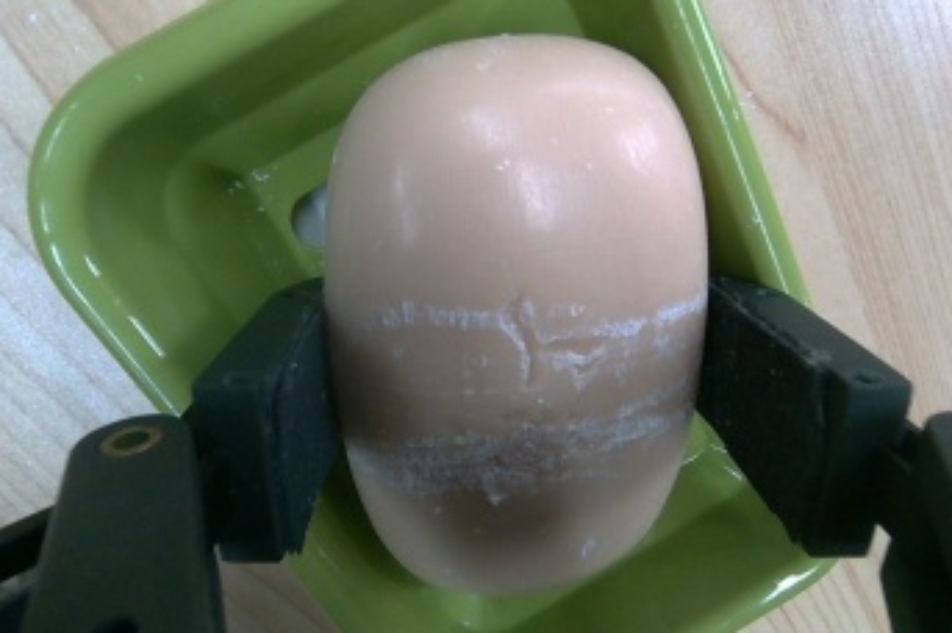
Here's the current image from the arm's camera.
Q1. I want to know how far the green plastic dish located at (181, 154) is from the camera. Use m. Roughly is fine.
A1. 0.09 m from the camera.

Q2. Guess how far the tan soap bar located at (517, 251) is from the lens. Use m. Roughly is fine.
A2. Roughly 0.07 m.

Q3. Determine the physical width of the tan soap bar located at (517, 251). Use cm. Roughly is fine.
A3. Looks like 5 cm.

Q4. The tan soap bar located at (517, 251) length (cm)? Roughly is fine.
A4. close to 8 cm

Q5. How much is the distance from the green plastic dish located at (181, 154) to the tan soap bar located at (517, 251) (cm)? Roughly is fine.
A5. Roughly 6 cm.

